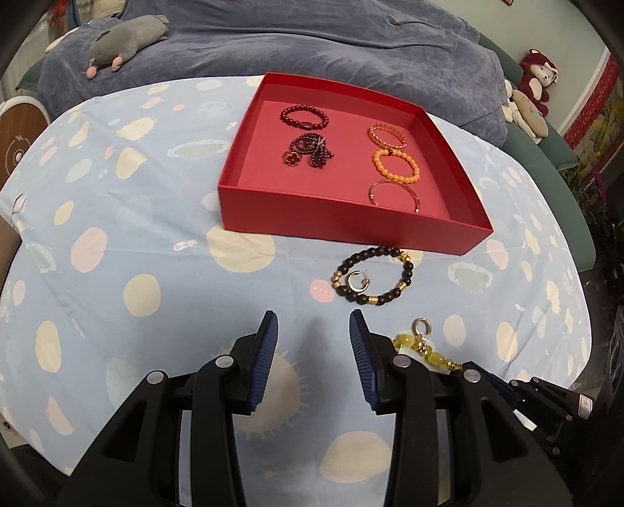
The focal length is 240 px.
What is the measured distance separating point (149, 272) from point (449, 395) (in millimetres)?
198

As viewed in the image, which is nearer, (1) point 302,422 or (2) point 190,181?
(1) point 302,422

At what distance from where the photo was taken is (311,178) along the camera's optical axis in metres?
0.231

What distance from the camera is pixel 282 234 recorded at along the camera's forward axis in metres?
0.189

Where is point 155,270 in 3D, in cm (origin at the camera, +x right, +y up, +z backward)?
(-12.0, -1.3, -15.5)

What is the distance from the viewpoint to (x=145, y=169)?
0.625ft

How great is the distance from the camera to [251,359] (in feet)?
0.267

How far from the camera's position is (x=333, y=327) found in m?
0.165

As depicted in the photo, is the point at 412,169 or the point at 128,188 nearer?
the point at 128,188

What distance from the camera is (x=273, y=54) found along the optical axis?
0.591 m

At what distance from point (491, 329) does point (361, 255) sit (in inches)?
6.48

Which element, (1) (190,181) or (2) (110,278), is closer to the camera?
(2) (110,278)

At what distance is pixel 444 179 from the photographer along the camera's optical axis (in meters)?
0.258

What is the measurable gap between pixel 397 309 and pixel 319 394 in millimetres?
90

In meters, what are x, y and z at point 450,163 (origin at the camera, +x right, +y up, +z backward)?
(0.170, 0.111, -0.246)

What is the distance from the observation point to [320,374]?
14.7 centimetres

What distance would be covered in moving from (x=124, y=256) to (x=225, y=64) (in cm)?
76.4
